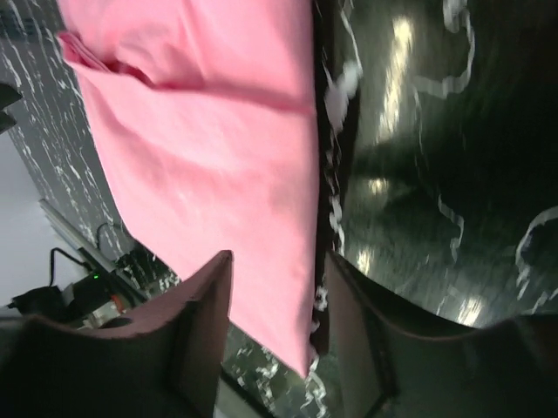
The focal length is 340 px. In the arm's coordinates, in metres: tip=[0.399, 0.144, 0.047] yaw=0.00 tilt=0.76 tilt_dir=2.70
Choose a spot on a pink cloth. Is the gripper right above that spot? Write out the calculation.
Pink cloth: pixel (196, 87)
Going straight down, the gripper lands at: (318, 227)
Error right in the picture ~ -0.072 m
Error up in the picture ~ 0.057 m
Picture right, in the arm's axes = (cos(yaw), sin(yaw)) = (cos(0.00), sin(0.00)) = (1.000, 0.000)
Picture up, in the arm's axes = (-sin(yaw), cos(yaw)) = (0.000, 1.000)
Move = error right * picture right + error up * picture up = -0.072 * (1.000, 0.000) + 0.057 * (0.000, 1.000) = (-0.072, 0.057) m
Goal = tip + move = (0.399, 0.144) + (-0.072, 0.057) = (0.327, 0.201) m
Length of the move = sqrt((-0.072)**2 + 0.057**2) = 0.092 m
Lined up (within 0.02 m)? 0.092 >= 0.02, so no
